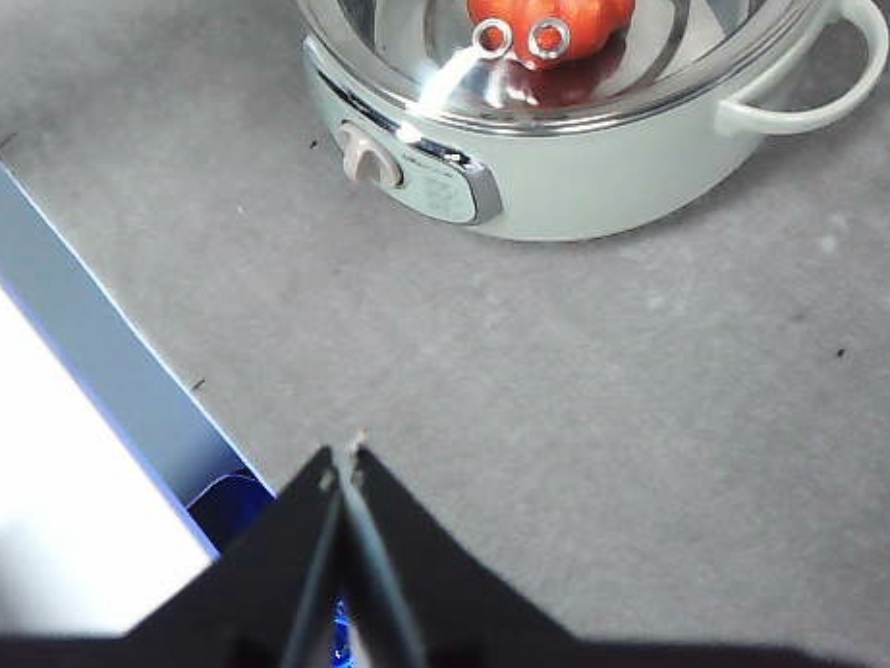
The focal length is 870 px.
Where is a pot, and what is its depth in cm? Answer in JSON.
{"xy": [580, 128], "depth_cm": 34.1}
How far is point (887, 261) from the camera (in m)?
0.425
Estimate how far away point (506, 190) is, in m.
0.391
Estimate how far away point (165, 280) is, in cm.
51.1
